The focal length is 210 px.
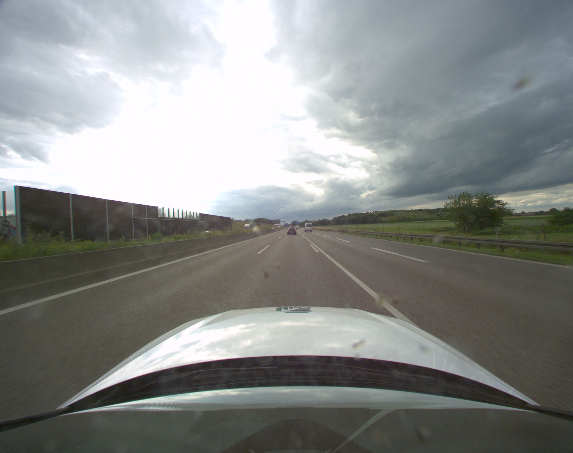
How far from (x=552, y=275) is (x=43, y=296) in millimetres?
13418

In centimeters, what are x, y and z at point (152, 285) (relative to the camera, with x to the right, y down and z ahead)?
(-391, 167, 608)

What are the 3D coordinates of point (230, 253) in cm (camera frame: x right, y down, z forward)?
(-371, 173, 1317)

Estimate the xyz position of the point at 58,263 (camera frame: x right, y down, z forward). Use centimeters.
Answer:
(-645, 104, 595)

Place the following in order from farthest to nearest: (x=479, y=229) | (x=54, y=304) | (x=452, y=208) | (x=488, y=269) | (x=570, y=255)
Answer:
(x=452, y=208) → (x=479, y=229) → (x=570, y=255) → (x=488, y=269) → (x=54, y=304)

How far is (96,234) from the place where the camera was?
97.7 feet

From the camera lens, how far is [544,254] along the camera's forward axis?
10171 millimetres

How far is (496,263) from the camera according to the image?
7940 mm

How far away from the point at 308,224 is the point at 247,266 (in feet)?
173

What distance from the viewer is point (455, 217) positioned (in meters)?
42.9

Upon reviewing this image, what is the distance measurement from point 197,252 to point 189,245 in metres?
0.90

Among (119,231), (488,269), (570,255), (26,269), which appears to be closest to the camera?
(26,269)

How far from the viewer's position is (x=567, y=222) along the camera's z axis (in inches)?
1552

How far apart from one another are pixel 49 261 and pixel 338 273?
26.7ft

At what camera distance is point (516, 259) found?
28.6 feet

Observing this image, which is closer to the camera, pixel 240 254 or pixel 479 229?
pixel 240 254

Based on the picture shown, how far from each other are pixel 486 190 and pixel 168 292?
55.6 m

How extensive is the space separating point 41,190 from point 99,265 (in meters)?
27.0

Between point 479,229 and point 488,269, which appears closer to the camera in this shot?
point 488,269

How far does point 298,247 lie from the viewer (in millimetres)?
16514

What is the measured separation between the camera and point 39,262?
5.49 m

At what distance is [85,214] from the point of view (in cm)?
2825
